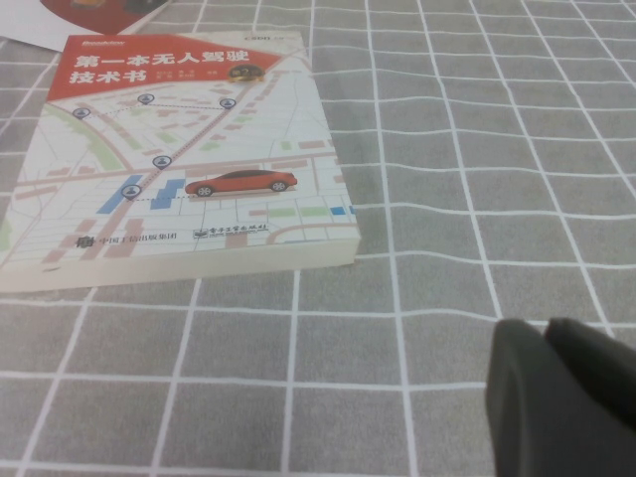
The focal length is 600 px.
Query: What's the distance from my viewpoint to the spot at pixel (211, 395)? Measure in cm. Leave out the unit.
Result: 24.6
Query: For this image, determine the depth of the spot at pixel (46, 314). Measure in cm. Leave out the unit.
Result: 27.9
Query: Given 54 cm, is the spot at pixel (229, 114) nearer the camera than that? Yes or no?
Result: yes
